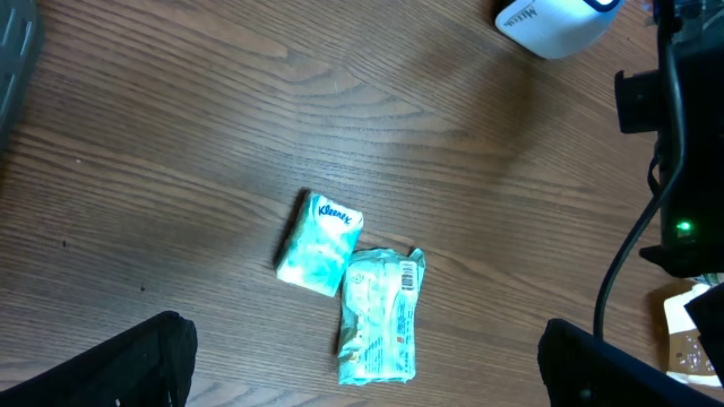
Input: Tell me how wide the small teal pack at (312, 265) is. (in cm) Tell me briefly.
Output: I'd say 5.0 cm.
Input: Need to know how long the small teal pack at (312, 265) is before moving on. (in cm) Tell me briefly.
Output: Roughly 7.2 cm at its longest.
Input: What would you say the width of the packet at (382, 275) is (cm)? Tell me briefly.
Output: I'd say 6.3 cm.
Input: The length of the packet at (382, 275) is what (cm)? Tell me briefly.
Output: Around 11.5 cm long.
